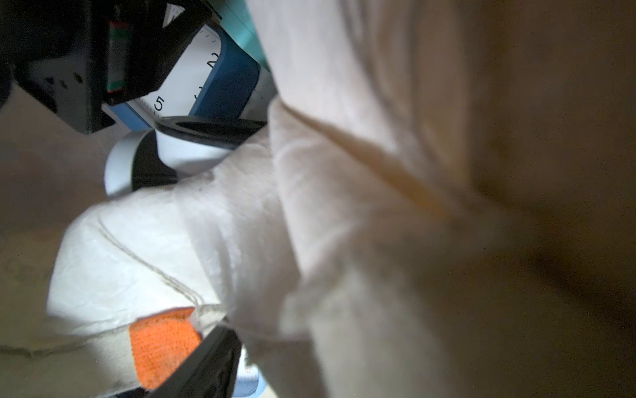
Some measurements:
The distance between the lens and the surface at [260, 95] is 0.197 m.
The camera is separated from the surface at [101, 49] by 0.080 m.
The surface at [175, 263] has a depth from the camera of 0.089 m.
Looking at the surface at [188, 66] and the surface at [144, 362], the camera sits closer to the surface at [144, 362].
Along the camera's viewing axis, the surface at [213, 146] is 0.092 m out.
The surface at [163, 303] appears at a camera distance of 0.098 m.
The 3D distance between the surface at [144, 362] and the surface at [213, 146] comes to 0.102 m.
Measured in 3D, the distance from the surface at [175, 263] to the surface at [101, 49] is 0.078 m.
